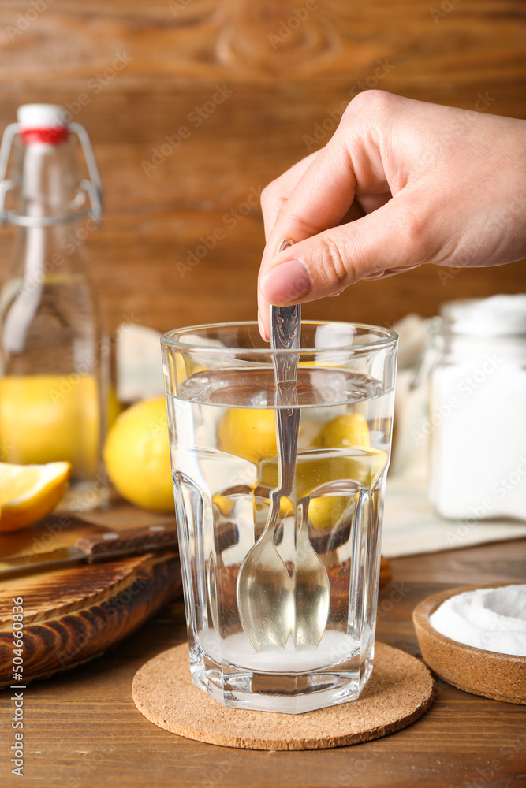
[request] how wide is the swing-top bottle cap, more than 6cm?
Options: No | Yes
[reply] No
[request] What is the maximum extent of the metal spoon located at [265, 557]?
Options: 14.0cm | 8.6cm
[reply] 14.0cm
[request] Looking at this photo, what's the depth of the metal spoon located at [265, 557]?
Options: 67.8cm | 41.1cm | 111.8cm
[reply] 41.1cm
